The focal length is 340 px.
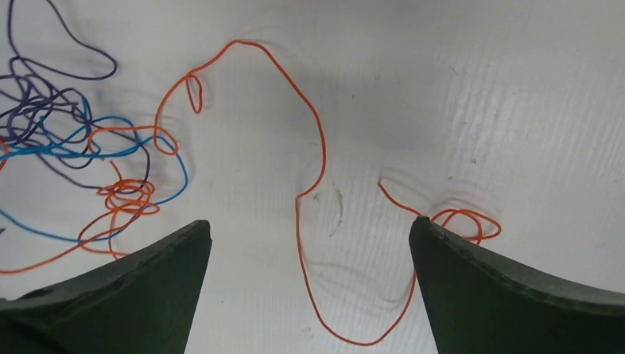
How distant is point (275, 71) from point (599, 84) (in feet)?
0.584

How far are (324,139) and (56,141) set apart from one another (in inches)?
8.37

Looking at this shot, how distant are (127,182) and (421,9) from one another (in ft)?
0.772

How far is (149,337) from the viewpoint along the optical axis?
9.2 centimetres

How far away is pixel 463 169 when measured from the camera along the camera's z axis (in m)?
0.206

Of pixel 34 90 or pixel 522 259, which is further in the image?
pixel 34 90

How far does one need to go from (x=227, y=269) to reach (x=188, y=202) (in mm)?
60

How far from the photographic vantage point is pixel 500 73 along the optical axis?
18.7 centimetres

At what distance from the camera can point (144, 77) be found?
23.2 centimetres

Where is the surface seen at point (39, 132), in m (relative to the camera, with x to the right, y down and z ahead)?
(-0.214, -0.035, 0.264)

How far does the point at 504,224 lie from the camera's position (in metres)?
0.210

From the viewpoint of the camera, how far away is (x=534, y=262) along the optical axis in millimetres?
213

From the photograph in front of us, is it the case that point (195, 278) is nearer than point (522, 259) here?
Yes

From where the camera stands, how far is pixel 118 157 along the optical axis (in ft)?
0.840

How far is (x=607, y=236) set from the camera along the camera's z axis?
0.653 ft

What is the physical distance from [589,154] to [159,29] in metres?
0.268

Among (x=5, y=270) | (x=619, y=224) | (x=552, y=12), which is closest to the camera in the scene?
(x=552, y=12)

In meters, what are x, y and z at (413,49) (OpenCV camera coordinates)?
(0.057, -0.072, 0.193)

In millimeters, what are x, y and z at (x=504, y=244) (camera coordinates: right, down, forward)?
(121, 43, 214)

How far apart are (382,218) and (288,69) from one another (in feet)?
0.370

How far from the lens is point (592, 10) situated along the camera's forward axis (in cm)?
17.0

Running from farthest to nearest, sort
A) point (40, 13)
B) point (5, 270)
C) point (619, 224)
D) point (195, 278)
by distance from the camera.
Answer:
point (5, 270)
point (40, 13)
point (619, 224)
point (195, 278)

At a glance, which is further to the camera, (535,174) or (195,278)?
(535,174)
